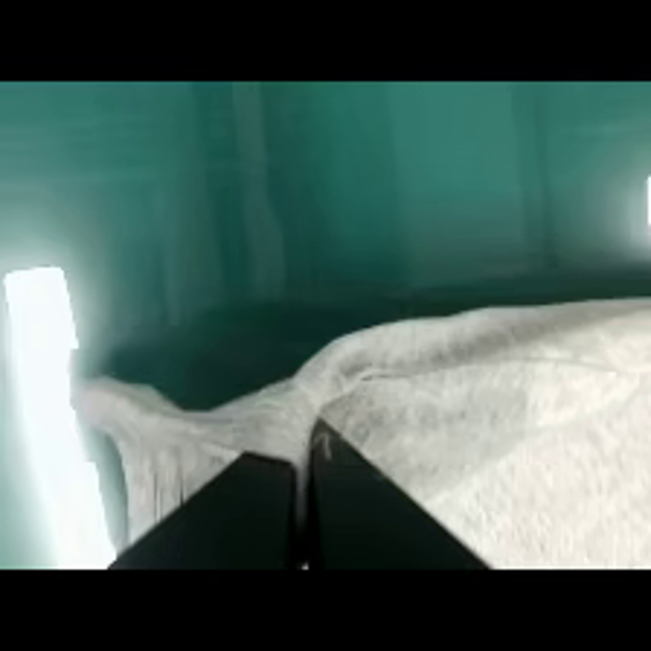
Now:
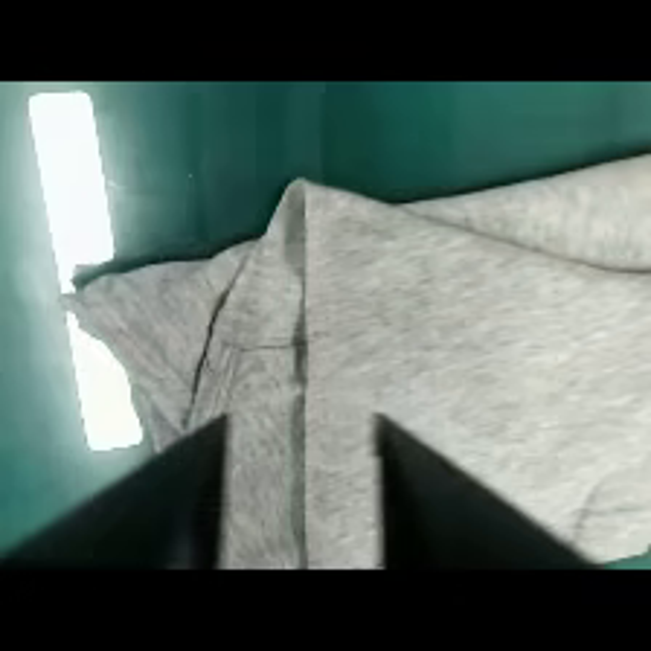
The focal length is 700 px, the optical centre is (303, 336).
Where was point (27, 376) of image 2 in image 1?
out of view
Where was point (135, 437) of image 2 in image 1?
out of view
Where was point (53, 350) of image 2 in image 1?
out of view
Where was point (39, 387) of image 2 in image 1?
out of view
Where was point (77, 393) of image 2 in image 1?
out of view
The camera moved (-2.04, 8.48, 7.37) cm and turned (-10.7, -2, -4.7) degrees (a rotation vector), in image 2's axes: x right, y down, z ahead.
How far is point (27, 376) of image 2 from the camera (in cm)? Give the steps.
Same point in image 1: out of view, so can't triangulate
Estimated depth ~ 26.0 cm
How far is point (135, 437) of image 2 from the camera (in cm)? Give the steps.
Same point in image 1: out of view, so can't triangulate
Estimated depth ~ 27.2 cm
